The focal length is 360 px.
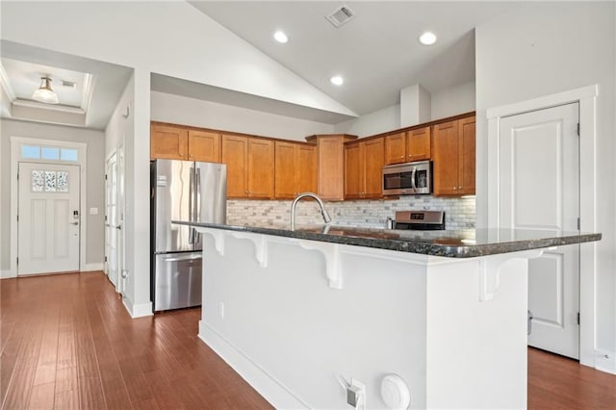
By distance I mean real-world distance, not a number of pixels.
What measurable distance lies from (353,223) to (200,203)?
8.67 ft

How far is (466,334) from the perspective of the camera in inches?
53.7

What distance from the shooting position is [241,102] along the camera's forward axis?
524 centimetres

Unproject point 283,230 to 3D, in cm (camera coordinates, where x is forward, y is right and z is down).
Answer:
(167, -11, 12)

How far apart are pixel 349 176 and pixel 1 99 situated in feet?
17.7

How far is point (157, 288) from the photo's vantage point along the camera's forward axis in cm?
409

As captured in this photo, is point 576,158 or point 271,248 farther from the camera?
point 576,158

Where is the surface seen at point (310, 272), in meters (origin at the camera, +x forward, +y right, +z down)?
(1.87, 0.01, 0.35)

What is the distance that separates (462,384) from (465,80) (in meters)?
4.08

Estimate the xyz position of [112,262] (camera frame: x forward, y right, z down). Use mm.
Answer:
(5715, -3123, 913)

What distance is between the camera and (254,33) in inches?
177

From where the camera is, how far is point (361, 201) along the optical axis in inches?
231

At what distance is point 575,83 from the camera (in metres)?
2.82

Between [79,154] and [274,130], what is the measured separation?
3.83 meters

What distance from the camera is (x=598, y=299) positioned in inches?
106

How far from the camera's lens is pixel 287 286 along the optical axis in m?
2.06

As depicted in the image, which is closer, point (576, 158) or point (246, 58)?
point (576, 158)

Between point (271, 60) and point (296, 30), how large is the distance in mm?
800

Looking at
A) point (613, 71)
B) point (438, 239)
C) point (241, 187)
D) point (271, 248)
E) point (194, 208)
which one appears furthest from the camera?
point (241, 187)

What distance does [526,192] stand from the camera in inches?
124

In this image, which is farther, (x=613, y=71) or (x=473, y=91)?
(x=473, y=91)

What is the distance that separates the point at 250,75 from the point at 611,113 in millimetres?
3824

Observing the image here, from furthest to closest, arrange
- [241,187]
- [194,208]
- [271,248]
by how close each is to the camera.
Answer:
[241,187] → [194,208] → [271,248]
